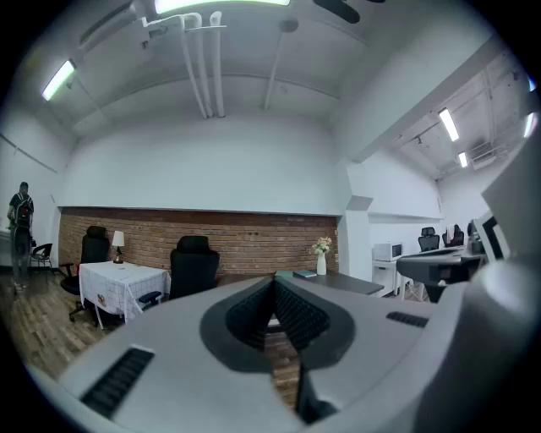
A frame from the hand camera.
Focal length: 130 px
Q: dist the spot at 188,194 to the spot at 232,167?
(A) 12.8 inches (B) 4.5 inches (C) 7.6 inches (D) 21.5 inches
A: (D)
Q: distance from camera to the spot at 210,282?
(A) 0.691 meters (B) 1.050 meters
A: (B)
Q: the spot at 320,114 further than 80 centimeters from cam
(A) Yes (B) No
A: (A)
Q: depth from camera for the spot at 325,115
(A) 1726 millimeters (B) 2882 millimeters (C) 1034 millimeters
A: (A)
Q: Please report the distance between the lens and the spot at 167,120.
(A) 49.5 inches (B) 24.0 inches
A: (A)
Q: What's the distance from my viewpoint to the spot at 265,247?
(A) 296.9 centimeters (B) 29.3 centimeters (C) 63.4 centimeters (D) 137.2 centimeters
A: (D)
